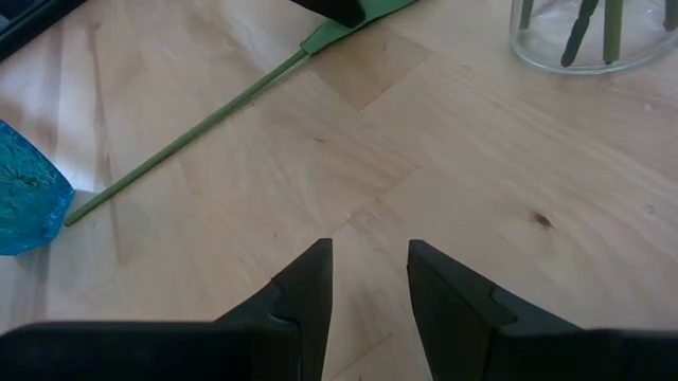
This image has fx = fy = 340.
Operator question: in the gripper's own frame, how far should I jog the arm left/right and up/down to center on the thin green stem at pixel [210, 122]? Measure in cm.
8.9 cm left, 2.3 cm up.

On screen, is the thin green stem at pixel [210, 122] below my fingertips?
No.

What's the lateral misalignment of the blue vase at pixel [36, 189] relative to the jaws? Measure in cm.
18.6 cm left.

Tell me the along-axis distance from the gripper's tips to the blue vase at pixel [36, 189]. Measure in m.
0.089 m.

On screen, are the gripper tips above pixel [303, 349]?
Yes.

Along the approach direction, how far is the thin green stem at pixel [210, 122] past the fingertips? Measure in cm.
11.4 cm.

